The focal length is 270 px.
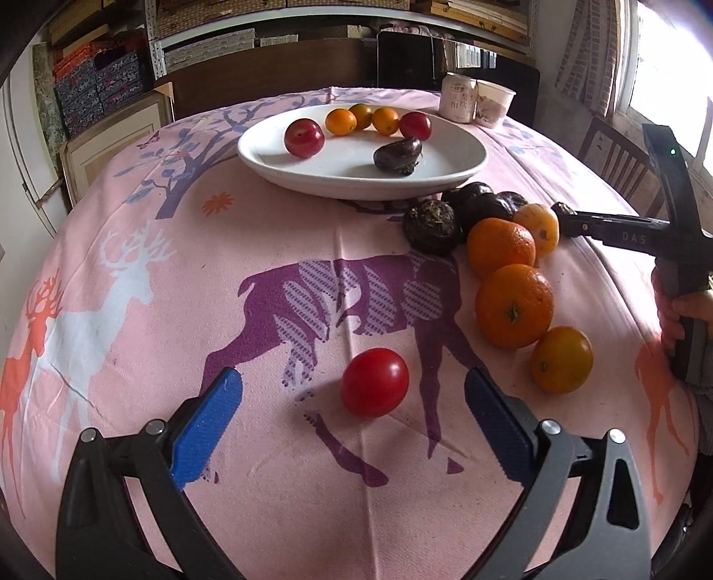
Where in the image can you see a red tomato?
(374,383)

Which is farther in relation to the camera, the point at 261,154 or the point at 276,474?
the point at 261,154

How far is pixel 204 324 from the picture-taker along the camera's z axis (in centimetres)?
14.5

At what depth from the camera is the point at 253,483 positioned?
9.4 centimetres

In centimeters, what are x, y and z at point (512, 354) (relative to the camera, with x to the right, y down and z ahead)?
(9.1, 3.5, 13.5)

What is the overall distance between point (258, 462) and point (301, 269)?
116 mm

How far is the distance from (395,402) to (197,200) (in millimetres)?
244

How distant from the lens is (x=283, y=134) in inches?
11.17

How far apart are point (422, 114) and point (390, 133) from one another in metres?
0.047

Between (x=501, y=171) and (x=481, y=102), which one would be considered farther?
(x=481, y=102)

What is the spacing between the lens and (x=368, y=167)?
24.2 centimetres

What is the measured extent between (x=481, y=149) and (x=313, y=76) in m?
1.017

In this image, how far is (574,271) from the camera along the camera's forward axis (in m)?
0.176

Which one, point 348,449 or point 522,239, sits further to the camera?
point 522,239

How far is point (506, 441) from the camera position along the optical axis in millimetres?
69

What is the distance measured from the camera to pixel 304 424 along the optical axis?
0.114m

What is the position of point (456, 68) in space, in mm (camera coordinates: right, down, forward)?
(964, -2096, 1779)

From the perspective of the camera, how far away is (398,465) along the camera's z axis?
0.102 m
